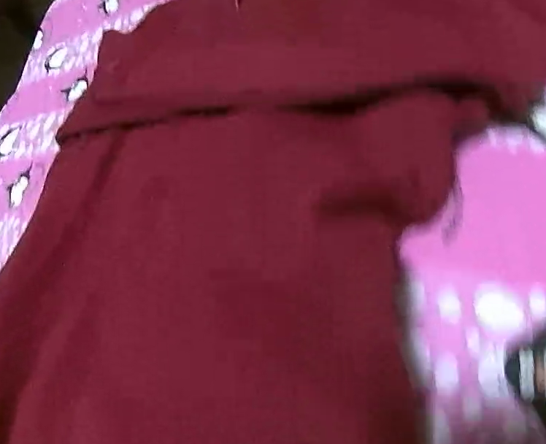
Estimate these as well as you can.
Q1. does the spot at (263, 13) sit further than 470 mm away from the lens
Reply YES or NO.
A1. NO

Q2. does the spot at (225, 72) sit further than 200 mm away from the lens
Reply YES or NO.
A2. YES

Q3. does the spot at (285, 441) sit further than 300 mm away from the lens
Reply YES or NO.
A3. NO

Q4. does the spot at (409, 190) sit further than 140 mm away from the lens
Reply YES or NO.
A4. YES

